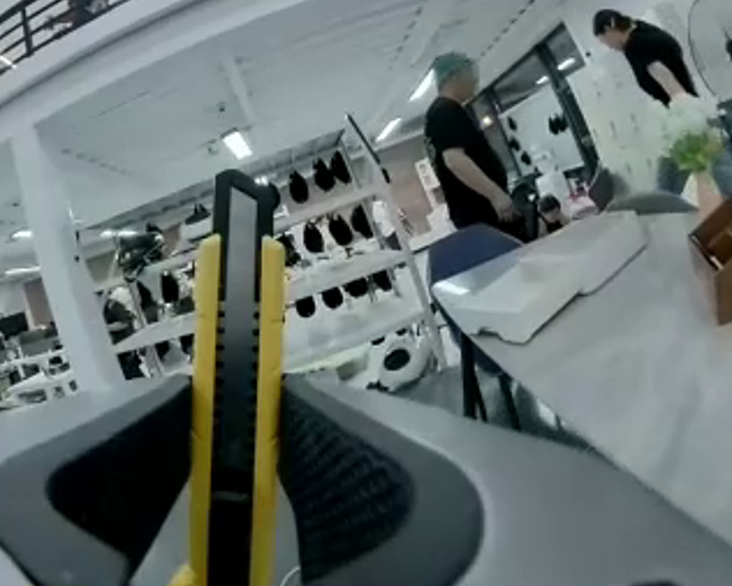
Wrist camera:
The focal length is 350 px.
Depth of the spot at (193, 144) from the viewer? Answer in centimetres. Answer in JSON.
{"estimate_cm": 379.7}

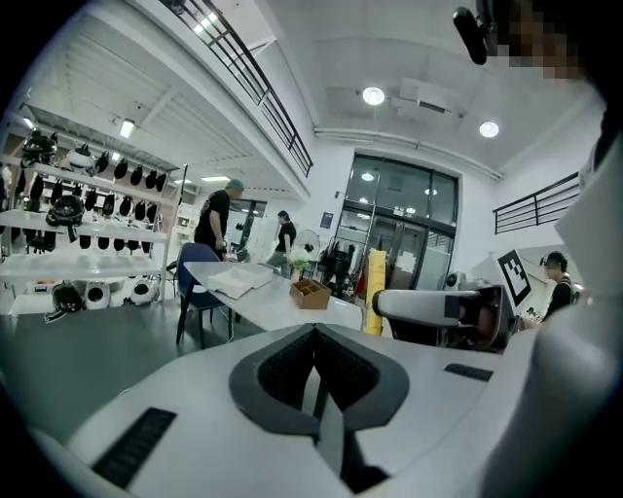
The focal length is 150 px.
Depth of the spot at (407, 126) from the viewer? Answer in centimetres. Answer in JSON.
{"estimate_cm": 297.0}

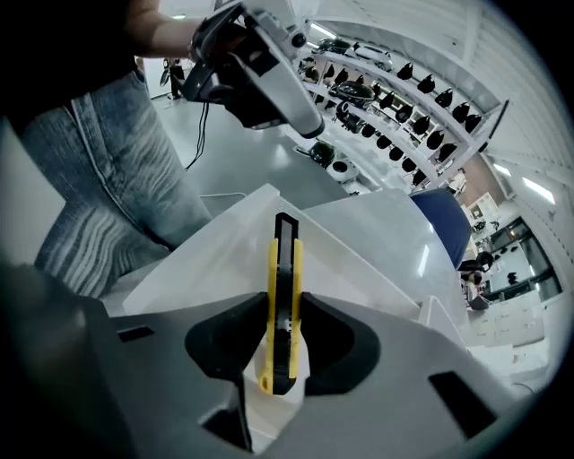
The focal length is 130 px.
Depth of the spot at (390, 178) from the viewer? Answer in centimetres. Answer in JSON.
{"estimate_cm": 114.3}

